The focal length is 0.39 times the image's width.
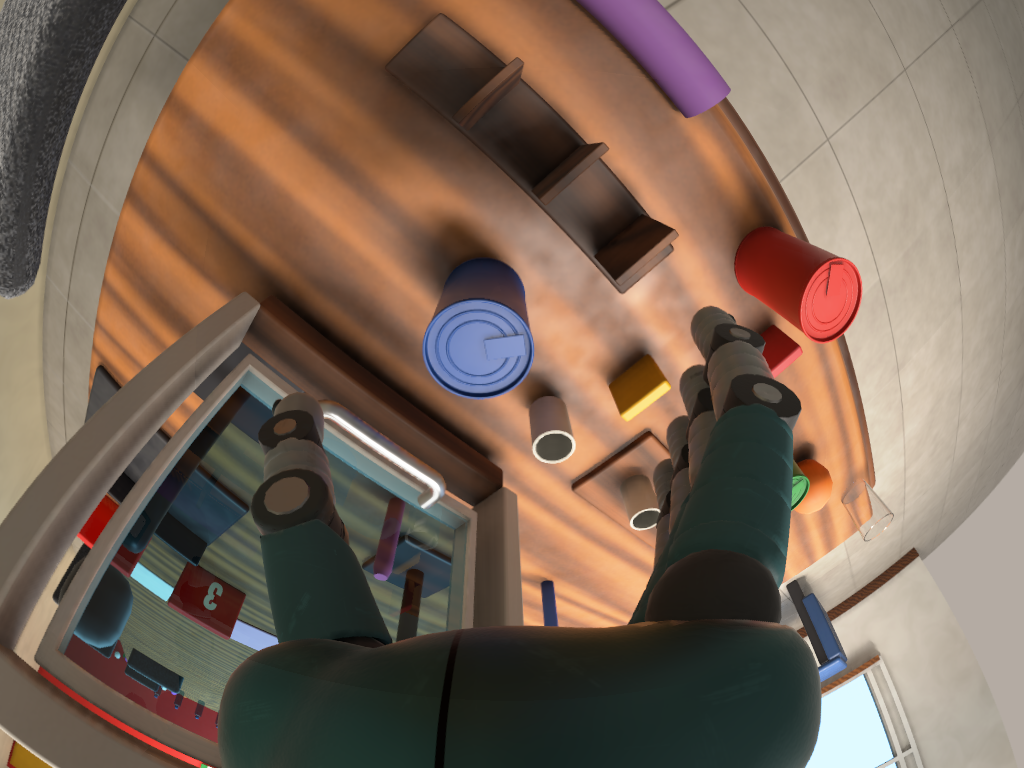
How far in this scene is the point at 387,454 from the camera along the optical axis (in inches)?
9.74

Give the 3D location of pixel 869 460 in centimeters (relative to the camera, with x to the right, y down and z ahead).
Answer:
(67.5, 14.4, 54.1)

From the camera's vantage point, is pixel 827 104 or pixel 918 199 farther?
pixel 918 199

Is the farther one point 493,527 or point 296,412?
point 493,527

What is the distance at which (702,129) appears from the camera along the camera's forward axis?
0.250m

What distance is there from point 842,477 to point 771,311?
0.379 m

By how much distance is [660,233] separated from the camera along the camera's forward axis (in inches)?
9.27

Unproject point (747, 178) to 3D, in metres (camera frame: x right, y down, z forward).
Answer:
(0.198, -0.173, 0.269)

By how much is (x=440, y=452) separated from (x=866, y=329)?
172.6cm

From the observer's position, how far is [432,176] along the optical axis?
27.1 centimetres

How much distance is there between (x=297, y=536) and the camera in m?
0.080

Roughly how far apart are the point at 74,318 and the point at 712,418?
88.31 inches

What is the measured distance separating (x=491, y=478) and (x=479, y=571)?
92 millimetres

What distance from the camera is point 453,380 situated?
254 mm

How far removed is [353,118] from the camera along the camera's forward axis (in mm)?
242

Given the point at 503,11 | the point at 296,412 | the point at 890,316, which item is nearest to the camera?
the point at 296,412

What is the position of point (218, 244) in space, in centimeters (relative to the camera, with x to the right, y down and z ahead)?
(-26.6, -12.7, 28.3)

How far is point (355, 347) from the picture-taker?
0.345 metres

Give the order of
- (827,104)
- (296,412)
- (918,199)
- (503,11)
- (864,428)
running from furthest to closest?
(918,199) → (827,104) → (864,428) → (503,11) → (296,412)

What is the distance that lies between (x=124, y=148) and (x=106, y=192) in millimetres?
192

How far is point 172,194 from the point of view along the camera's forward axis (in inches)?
9.87

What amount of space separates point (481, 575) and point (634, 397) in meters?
0.199

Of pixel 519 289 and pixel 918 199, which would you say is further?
pixel 918 199
